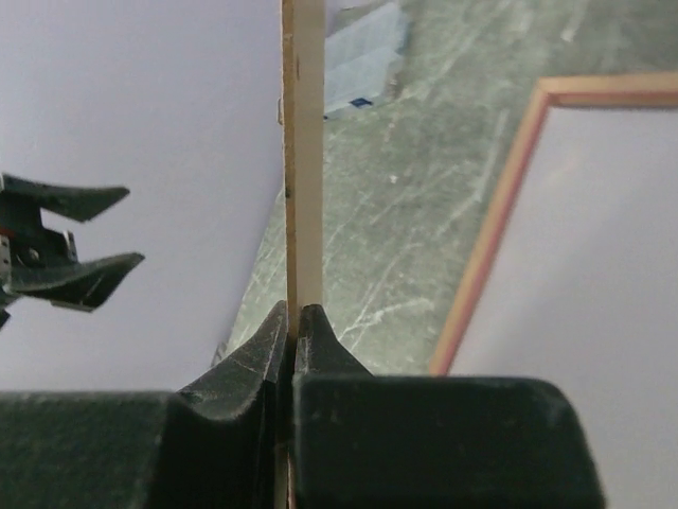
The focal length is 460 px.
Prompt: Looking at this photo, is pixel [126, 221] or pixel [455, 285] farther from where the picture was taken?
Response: Pixel [126, 221]

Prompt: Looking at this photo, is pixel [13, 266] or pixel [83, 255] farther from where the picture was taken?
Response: Pixel [83, 255]

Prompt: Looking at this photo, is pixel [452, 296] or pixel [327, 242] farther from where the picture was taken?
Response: Pixel [327, 242]

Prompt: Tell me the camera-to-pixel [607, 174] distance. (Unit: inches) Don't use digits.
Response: Sixteen inches

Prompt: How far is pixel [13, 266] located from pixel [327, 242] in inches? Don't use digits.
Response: Sixteen inches

